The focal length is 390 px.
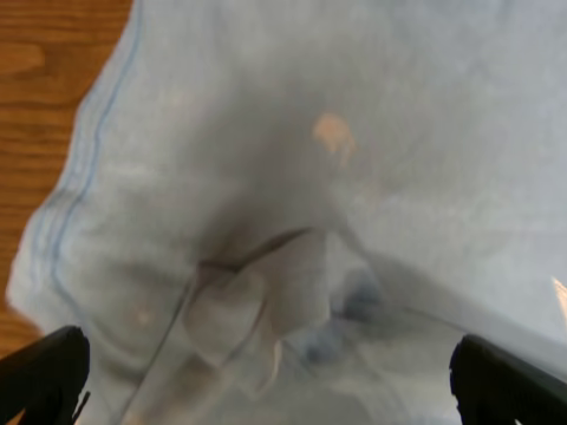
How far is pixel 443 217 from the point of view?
0.522 feet

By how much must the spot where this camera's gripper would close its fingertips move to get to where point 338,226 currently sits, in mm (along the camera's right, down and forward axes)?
(26, -28, 68)

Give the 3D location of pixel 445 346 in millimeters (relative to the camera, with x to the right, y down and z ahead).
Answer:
(69, 57, 163)

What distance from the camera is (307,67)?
0.157 m

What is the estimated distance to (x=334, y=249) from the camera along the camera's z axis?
0.536ft

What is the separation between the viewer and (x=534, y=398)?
68 mm

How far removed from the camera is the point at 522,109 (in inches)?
6.03

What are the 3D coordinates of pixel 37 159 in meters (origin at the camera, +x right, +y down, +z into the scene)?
(-0.111, -0.024, 0.169)

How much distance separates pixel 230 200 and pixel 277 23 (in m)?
0.075

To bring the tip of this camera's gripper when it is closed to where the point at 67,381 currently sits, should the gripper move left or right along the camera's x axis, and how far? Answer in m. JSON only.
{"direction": "left", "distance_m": 0.046}

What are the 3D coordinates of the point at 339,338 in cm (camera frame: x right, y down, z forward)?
(2.4, 5.4, 16.5)

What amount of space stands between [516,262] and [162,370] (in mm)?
160

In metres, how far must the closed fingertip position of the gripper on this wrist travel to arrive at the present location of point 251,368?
0.082

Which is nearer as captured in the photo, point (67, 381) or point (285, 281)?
point (67, 381)

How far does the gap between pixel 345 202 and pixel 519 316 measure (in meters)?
0.086

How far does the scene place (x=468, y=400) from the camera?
90 millimetres

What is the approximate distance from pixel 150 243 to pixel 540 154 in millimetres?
166

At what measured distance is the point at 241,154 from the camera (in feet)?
0.533

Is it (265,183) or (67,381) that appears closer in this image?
(67,381)

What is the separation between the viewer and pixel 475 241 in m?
0.159

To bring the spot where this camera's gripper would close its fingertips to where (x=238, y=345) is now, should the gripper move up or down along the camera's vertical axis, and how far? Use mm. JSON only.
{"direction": "down", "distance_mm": 24}

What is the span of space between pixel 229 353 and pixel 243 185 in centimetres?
7.4

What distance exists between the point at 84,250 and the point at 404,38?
16.4 cm

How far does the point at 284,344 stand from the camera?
0.166m
